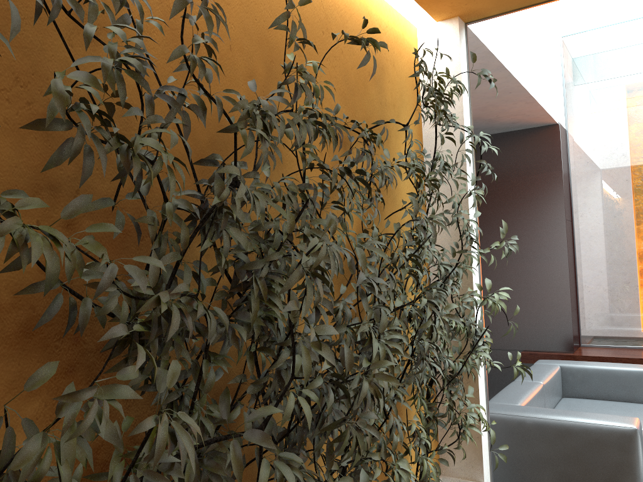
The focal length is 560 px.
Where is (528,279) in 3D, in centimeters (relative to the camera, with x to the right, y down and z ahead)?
(222, 42, 598)

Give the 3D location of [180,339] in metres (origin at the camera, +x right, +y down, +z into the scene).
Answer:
(-0.32, 0.22, 1.26)

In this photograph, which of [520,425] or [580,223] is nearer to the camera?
[520,425]

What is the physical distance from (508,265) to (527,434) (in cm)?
300

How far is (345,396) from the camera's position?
4.40 feet

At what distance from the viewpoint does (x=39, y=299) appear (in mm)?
1246

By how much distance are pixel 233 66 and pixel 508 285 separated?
4.96m

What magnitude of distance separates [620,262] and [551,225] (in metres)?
0.87

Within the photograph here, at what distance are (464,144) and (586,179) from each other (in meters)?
3.68

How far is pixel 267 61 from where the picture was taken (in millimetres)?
2018

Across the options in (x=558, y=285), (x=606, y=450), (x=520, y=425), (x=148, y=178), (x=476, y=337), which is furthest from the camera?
(x=558, y=285)

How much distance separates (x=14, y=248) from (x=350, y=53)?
6.52 ft

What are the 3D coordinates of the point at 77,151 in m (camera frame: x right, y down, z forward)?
(-0.44, -0.16, 1.00)

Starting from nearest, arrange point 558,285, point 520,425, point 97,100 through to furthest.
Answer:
1. point 97,100
2. point 520,425
3. point 558,285

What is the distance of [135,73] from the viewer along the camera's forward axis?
3.94 ft

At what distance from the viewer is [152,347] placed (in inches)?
48.3

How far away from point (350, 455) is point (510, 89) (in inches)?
157

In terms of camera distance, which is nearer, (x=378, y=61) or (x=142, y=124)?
(x=142, y=124)

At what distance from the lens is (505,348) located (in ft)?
20.0

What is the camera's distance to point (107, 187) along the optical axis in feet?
4.64

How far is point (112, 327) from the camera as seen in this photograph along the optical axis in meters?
0.85

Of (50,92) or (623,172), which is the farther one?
(623,172)

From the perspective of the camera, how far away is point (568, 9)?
5391 mm
